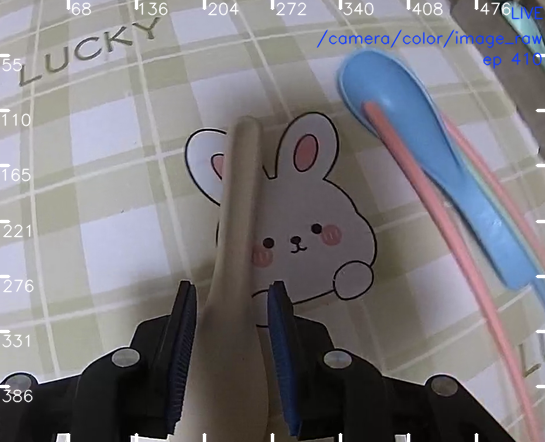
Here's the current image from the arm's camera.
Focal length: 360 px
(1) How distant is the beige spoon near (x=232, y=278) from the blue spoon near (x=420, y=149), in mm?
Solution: 107 millimeters.
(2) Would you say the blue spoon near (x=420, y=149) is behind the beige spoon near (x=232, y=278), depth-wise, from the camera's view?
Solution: Yep.
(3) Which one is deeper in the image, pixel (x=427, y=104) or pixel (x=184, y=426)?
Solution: Pixel (x=427, y=104).
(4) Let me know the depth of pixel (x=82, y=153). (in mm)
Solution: 153 millimeters.
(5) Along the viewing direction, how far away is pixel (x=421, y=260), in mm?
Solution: 157 millimeters.
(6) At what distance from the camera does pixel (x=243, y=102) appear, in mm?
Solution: 172 millimeters.
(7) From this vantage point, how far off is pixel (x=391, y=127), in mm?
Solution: 166 millimeters.
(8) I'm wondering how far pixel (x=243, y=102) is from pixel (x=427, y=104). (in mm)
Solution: 93 millimeters.
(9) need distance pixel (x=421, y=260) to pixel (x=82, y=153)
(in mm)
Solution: 167 millimeters.
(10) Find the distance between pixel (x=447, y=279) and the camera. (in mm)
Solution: 156 millimeters.
